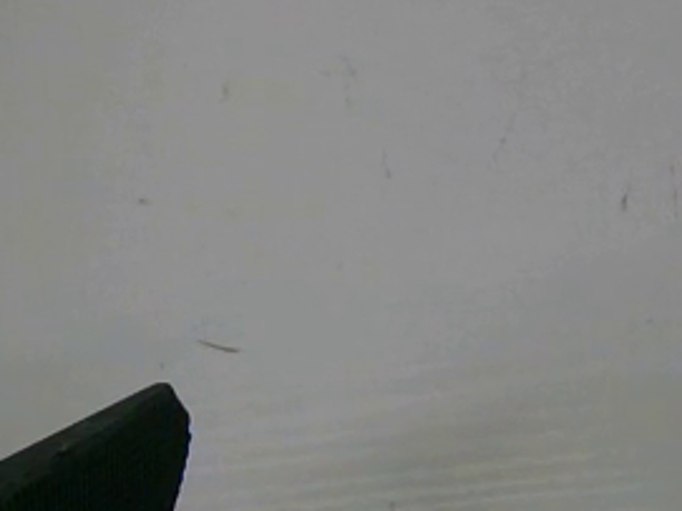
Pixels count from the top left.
In this image, the depth of point (597, 469) is roughly 22.1cm.
Measured from the camera, point (197, 346) is 26.8cm away.
For point (41, 479) versus point (212, 185), closer to the camera is point (41, 479).
